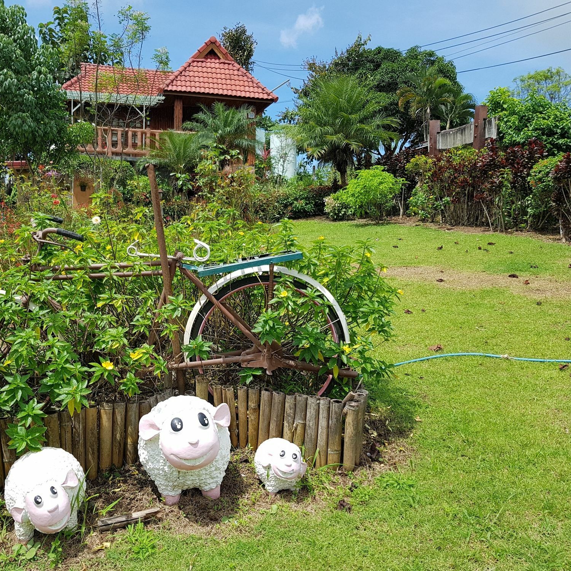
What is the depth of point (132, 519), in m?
2.861
